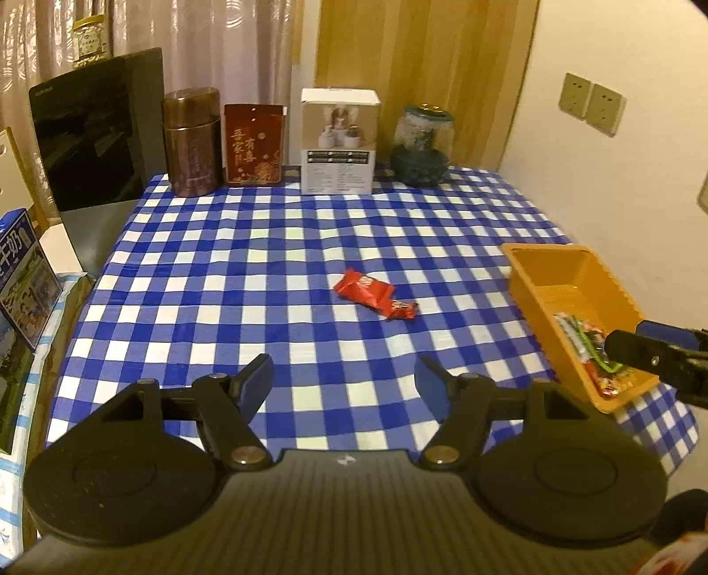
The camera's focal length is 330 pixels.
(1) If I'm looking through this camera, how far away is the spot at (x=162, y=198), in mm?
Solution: about 555 mm
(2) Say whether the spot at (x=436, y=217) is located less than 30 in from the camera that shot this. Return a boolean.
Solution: true
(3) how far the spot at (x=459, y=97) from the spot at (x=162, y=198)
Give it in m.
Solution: about 0.676 m
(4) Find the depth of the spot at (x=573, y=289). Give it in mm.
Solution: about 465 mm
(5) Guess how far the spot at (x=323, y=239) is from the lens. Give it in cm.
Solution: about 50.7 cm
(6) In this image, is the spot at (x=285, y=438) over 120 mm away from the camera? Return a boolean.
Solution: true
